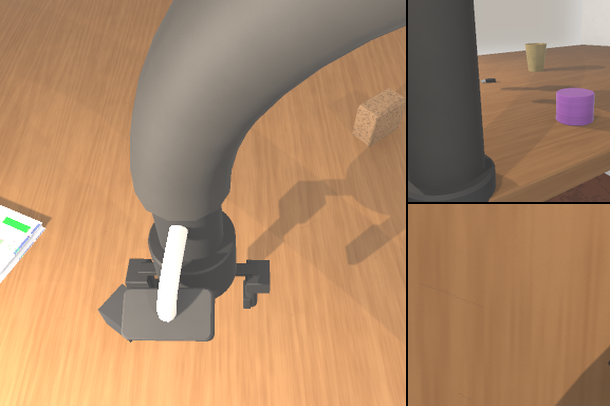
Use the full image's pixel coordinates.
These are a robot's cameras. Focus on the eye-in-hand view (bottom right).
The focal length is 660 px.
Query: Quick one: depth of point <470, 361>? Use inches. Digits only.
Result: 9.2
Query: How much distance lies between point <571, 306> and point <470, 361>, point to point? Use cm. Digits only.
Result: 4.1
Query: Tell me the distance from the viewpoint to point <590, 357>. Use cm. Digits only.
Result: 23.9
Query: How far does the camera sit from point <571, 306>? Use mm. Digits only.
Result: 232
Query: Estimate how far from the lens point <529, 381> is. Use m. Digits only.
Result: 0.240
